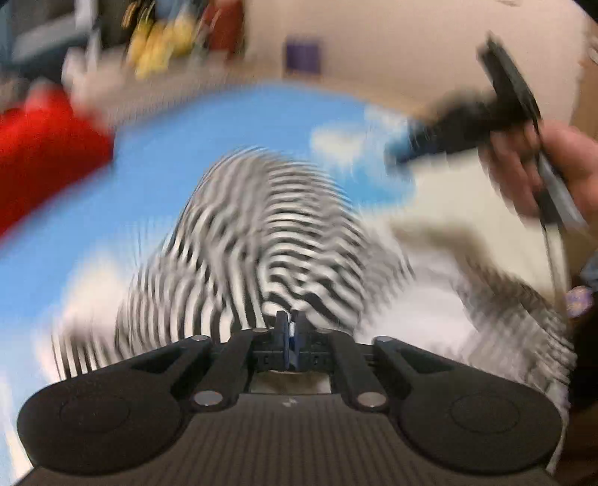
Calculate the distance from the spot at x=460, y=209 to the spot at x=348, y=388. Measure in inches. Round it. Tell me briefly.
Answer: Taking depth into account, the spot at x=460, y=209 and the spot at x=348, y=388 are 21 inches apart.
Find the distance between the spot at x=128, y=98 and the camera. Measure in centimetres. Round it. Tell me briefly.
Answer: The spot at x=128, y=98 sits 89 centimetres from the camera.
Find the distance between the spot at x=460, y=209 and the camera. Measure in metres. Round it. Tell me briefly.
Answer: The distance between the lens and the spot at x=460, y=209 is 0.47 metres.
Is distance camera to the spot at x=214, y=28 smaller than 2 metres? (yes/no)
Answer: Yes.
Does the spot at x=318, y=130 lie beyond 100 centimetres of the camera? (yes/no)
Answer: No.
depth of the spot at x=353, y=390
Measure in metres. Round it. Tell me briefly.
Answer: The camera sees the spot at x=353, y=390 at a depth of 0.06 metres.
